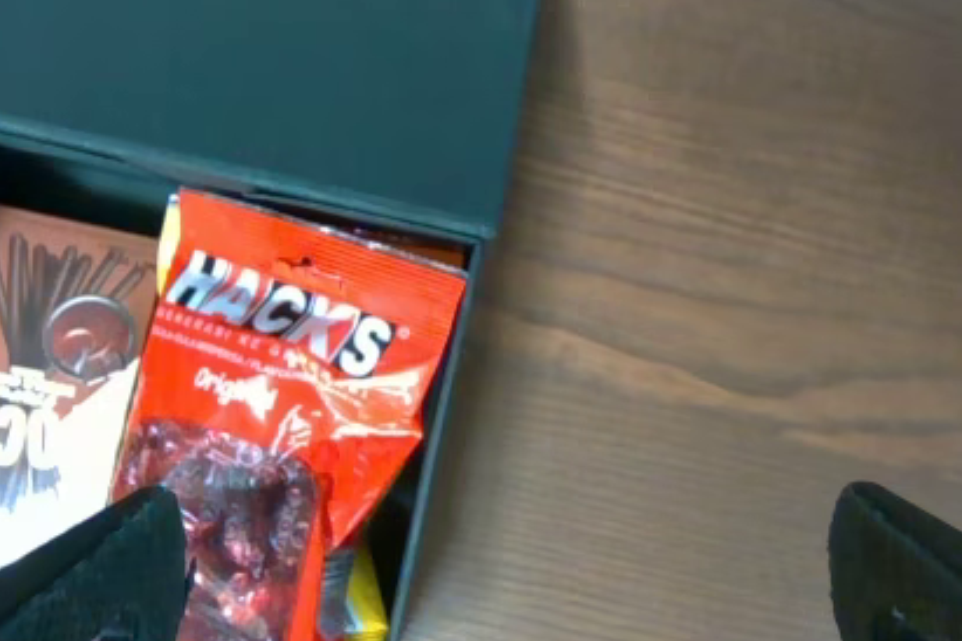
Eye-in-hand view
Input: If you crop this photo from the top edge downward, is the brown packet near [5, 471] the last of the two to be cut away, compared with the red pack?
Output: yes
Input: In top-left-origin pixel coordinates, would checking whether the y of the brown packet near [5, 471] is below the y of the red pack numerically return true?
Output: no
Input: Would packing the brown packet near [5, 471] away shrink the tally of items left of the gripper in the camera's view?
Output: yes
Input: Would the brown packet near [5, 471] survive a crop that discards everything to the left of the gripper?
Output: no
